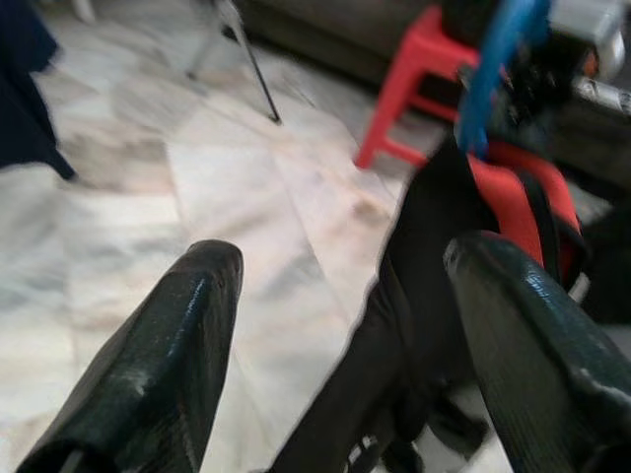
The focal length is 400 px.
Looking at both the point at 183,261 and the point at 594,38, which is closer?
the point at 183,261

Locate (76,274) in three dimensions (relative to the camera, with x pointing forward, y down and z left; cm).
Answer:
(92.3, 8.8, 57.3)

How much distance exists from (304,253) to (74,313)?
0.558 metres

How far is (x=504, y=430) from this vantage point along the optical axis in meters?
0.076

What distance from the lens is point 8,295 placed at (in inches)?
34.46

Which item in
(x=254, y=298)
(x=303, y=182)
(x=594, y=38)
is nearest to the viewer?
(x=594, y=38)

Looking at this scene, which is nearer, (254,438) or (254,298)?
(254,438)

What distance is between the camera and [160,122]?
1275 mm

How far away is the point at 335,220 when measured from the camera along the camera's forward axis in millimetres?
1157

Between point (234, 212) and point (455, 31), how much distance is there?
0.760 m

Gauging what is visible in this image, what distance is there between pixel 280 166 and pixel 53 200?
62.9 cm

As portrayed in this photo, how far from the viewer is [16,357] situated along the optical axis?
0.806 meters

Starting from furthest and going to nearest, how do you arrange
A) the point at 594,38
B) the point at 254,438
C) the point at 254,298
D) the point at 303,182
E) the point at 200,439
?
the point at 303,182
the point at 254,298
the point at 254,438
the point at 594,38
the point at 200,439

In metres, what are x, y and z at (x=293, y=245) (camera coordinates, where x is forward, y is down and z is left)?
(1.083, 0.024, 0.072)

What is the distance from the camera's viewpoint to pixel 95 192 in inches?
41.94

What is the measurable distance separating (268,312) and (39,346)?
0.486 metres

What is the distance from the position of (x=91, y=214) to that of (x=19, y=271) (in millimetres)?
207

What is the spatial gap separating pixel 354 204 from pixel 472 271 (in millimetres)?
1124

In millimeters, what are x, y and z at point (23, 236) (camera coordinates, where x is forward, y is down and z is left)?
(959, -3, 727)

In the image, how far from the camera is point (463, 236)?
0.098 meters

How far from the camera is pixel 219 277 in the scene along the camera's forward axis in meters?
0.077

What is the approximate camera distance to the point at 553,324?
63mm

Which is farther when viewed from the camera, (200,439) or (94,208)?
(94,208)
